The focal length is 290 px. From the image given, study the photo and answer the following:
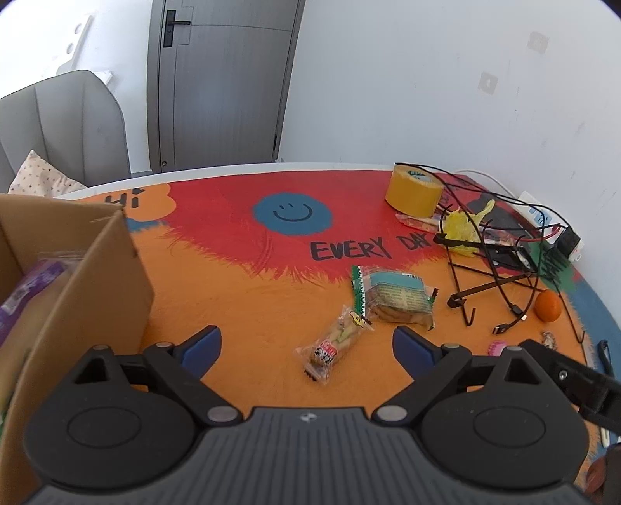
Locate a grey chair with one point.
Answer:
(66, 124)

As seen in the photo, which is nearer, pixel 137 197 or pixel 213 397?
pixel 213 397

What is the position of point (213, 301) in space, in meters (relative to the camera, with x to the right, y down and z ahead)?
(-0.076, 0.033, 0.225)

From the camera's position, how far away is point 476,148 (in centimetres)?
63.0

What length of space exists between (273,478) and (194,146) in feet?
6.213

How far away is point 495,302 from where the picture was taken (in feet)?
0.920

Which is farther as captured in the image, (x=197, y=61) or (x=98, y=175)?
(x=197, y=61)

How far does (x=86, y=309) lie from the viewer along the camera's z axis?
4.00 inches

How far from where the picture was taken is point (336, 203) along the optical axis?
1.224 feet

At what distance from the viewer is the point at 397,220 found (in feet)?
1.212

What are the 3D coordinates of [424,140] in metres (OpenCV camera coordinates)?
(0.364, -0.373, 0.788)

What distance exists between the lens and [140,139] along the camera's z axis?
1417 millimetres

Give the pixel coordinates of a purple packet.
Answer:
(27,288)

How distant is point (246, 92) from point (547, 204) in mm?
1656

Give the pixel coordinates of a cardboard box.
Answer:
[78, 280]

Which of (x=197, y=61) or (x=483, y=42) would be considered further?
(x=197, y=61)

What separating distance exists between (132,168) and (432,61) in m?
1.705

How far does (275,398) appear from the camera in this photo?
0.175 m

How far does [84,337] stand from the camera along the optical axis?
98 millimetres

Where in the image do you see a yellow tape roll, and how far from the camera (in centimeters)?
[413,190], 36.4 centimeters

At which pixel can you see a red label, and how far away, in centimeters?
[332,350], 19.0 centimeters

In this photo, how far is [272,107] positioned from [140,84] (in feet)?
2.784
